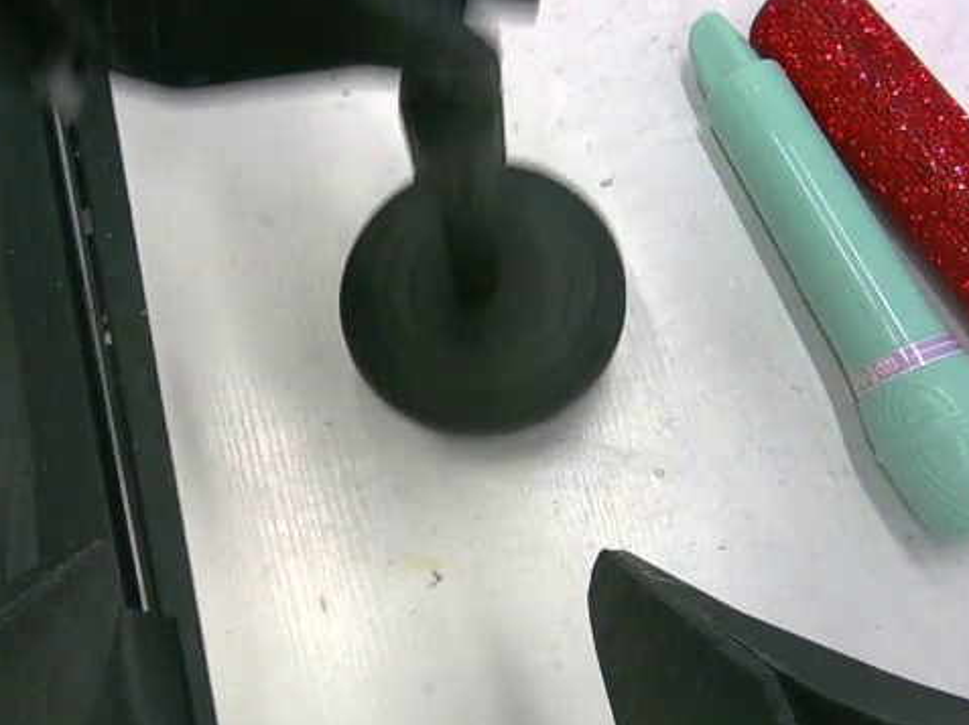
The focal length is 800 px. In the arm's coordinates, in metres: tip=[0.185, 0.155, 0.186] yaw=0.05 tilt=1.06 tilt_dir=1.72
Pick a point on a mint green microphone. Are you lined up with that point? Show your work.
Mint green microphone: at (943, 421)
Going straight down, the gripper lands at: (444, 596)
Error right in the image ≈ 0.178 m
Error up in the image ≈ 0.058 m
Image right, in the arm's axes = (cos(yaw), sin(yaw)) = (cos(0.05), sin(0.05)) = (0.999, 0.050)
Image up, in the arm's axes = (-sin(yaw), cos(yaw)) = (-0.050, 0.999)
Move = error right * image right + error up * image up = 0.178 * (0.999, 0.050) + 0.058 * (-0.050, 0.999) = (0.175, 0.067) m
Goal = tip + move = (0.185, 0.155) + (0.175, 0.067) = (0.360, 0.222) m
Length of the move = sqrt(0.175^2 + 0.067^2) = 0.187 m
Lined up (within 0.02 m)? 0.187 >= 0.02, so no
